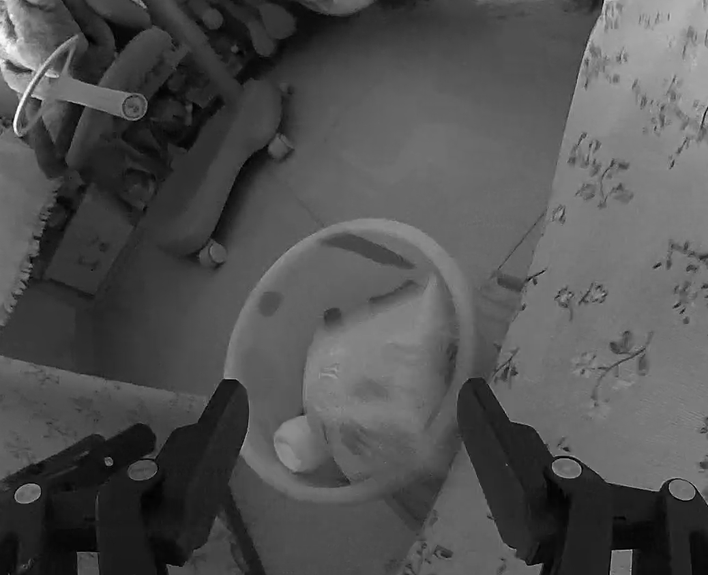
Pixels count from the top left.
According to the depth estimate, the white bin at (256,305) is 31.3 centimetres from the camera.
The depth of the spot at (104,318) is 140.2 centimetres.
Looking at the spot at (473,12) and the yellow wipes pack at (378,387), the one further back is the spot at (473,12).
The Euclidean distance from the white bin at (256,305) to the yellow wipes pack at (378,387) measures 13.0 centimetres.
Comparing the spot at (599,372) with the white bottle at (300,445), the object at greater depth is the white bottle at (300,445).
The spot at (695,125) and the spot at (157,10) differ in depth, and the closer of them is the spot at (695,125).
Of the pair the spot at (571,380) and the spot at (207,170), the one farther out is the spot at (207,170).
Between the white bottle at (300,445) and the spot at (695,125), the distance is 29.1 centimetres.
